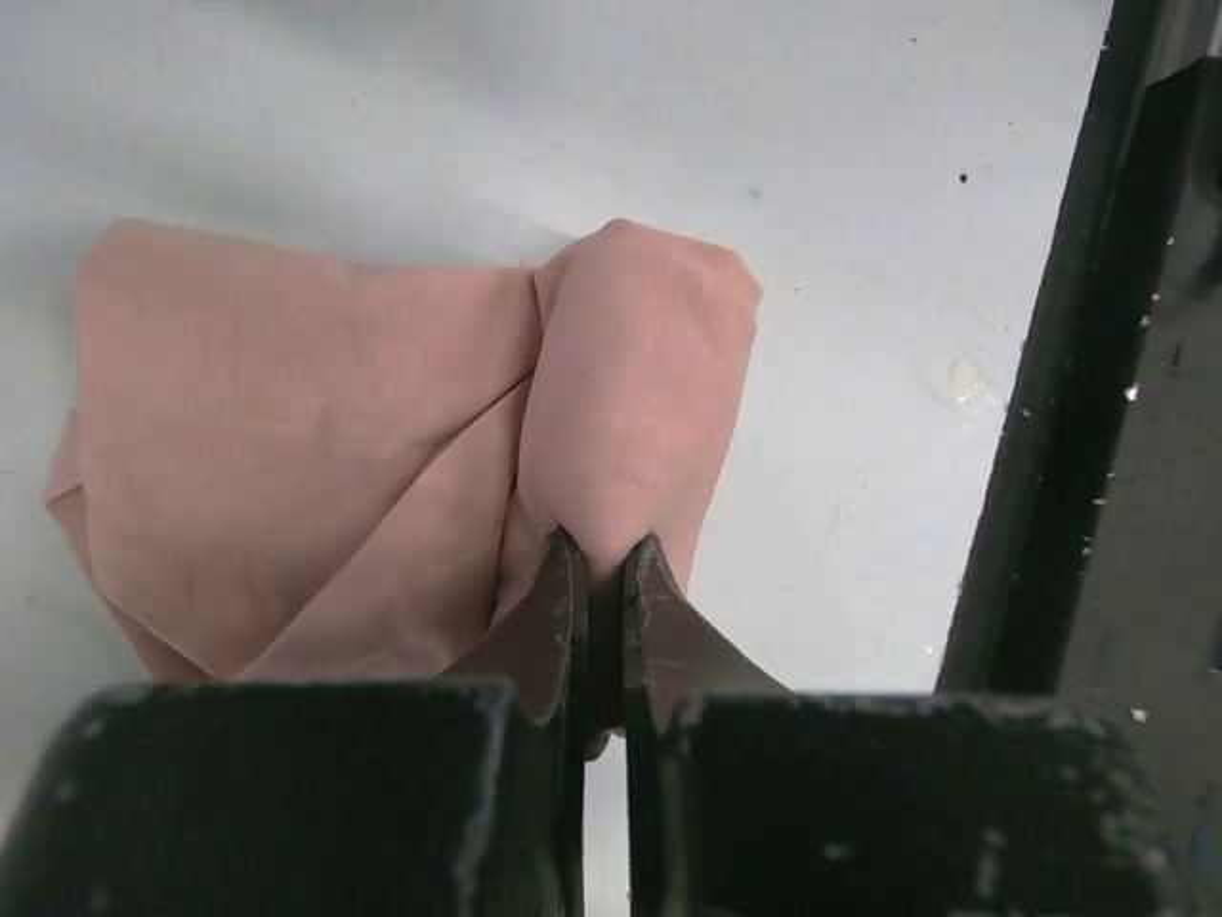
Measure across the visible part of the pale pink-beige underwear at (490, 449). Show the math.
Real size ≈ 12.8 cm
Edges: (58, 451), (728, 448)
Size in the image = √((728 - 58)² + (451 - 448)²) = 670 px
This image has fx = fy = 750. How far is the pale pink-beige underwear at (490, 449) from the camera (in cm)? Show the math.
Distance = focal length × real size / size in the image = 750 × 12.8 / 670 = 14.3 cm
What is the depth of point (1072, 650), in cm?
20.3
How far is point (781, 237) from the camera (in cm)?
17.8
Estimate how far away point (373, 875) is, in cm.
3.0
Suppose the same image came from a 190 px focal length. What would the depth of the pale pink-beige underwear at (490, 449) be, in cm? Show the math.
Distance = focal length × real size / size in the image = 190 × 12.8 / 670 = 3.6 cm
